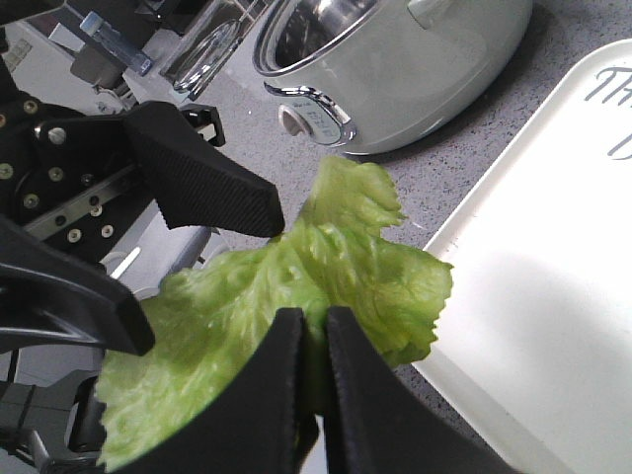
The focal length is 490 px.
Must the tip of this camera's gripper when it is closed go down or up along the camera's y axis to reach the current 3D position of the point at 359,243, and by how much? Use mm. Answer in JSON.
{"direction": "up", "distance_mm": 23}

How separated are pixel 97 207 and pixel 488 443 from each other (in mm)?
231

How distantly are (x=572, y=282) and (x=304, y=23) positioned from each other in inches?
14.39

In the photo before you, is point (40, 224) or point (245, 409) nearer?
point (245, 409)

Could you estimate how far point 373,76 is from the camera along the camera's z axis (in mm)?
378

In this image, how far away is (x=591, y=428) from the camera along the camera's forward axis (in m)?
0.239

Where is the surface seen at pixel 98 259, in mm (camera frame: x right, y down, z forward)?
(-91, 16, 207)

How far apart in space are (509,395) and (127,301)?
9.02 inches

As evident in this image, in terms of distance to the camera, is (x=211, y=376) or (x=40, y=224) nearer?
(x=211, y=376)

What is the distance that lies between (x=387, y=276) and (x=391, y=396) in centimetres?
8.3

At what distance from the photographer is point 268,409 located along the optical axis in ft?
0.243

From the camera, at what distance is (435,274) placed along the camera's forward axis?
16.3cm

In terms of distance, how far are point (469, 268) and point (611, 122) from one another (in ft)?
0.447

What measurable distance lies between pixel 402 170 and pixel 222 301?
13.12 inches

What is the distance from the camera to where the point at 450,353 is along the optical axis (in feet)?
1.021

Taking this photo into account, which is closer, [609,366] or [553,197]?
[609,366]

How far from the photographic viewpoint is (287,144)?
0.651 metres

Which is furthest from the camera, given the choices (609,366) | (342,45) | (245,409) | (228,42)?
(228,42)

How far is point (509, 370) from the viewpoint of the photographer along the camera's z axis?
0.920ft

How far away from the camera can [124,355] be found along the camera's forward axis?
15.0 cm

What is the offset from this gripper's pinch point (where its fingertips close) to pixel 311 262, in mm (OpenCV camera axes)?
(-1, -17, 32)

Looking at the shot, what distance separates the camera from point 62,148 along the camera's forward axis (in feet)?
0.606

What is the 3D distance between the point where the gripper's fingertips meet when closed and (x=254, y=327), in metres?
0.023

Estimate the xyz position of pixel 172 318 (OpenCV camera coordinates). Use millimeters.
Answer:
(-44, 30, 152)

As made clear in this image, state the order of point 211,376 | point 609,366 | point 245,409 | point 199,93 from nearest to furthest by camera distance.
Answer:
point 245,409 < point 211,376 < point 609,366 < point 199,93

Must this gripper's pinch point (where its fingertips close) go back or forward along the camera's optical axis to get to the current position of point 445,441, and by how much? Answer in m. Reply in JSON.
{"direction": "back", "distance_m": 0.054}

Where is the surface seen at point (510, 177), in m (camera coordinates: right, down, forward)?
(0.143, -0.033, 0.360)
